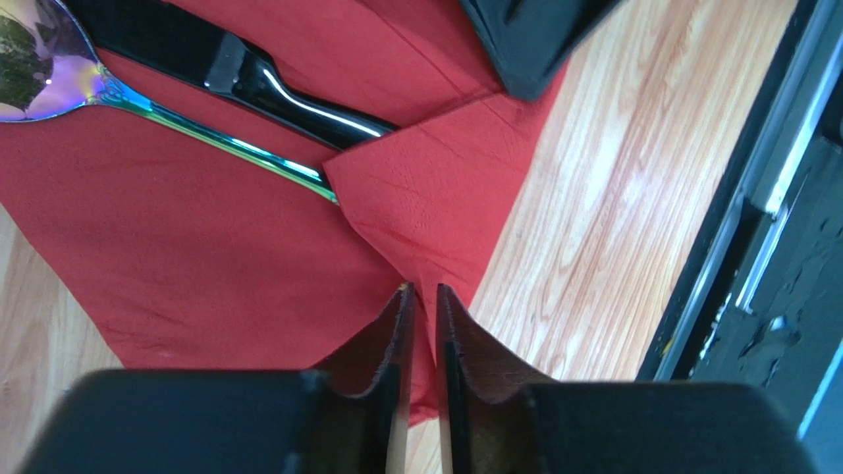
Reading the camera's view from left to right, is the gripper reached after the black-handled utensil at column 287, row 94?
yes
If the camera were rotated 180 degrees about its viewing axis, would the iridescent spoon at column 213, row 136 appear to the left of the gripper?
no
